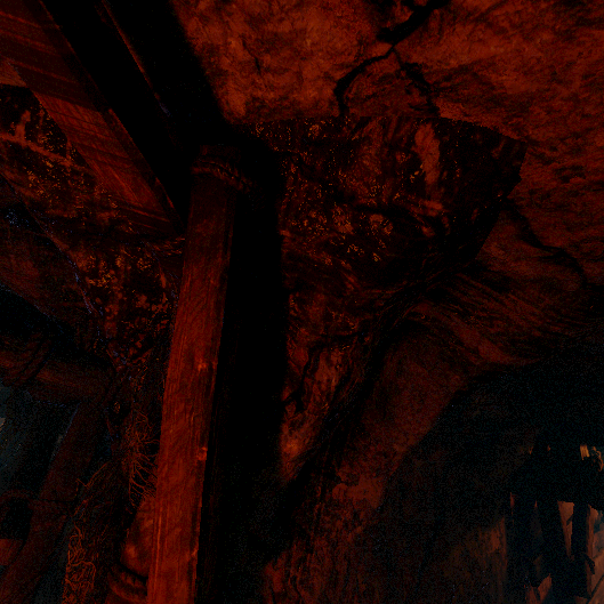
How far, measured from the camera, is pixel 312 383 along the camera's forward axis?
1791 mm

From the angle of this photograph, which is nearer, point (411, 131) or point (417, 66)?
point (417, 66)

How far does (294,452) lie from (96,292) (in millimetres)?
1271

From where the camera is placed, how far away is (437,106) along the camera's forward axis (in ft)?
3.89

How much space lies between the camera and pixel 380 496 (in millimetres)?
2368

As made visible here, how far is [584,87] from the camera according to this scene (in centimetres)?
105

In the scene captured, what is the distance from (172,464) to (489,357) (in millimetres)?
1690

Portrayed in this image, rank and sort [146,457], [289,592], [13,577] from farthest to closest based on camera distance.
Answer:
[13,577]
[289,592]
[146,457]

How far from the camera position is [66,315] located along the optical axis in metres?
2.58

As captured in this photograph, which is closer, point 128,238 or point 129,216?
point 129,216

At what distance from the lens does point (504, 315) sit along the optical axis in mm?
1843

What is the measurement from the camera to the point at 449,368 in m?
2.13

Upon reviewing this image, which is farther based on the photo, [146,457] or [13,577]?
[13,577]

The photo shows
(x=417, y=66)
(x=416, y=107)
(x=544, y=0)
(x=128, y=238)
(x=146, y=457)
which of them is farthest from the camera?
(x=128, y=238)

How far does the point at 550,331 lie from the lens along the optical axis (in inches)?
70.6

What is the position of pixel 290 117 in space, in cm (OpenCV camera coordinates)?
(-3, -65, 135)

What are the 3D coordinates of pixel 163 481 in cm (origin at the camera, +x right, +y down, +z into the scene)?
(-45, 59, 120)

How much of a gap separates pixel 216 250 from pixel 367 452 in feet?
5.66

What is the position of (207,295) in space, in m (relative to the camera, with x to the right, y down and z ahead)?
(-0.30, -0.02, 1.21)

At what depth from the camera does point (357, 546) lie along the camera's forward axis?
2.26 meters

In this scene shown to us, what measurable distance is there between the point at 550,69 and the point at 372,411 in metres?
1.91

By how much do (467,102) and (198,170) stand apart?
2.86ft

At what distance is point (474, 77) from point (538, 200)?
546 millimetres
